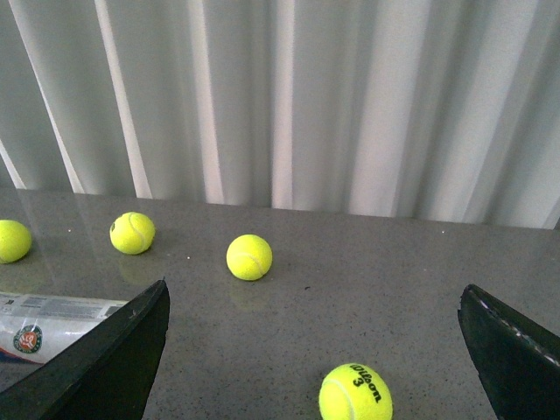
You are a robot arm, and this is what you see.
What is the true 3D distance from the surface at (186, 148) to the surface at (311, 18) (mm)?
Approximately 342 mm.

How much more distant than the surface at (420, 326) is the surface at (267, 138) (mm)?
213 mm behind.

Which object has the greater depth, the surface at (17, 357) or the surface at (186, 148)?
The surface at (186, 148), it's more distant.

